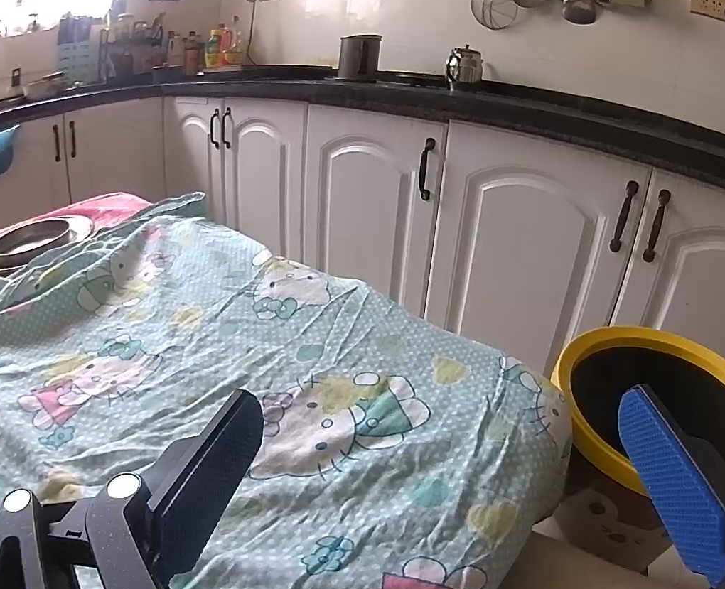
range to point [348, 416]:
11.5 inches
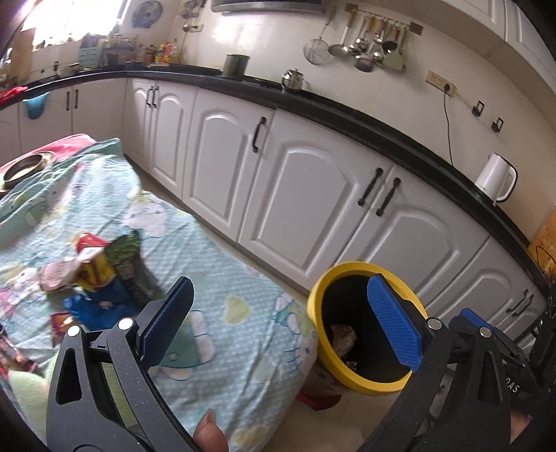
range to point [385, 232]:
23.8 inches
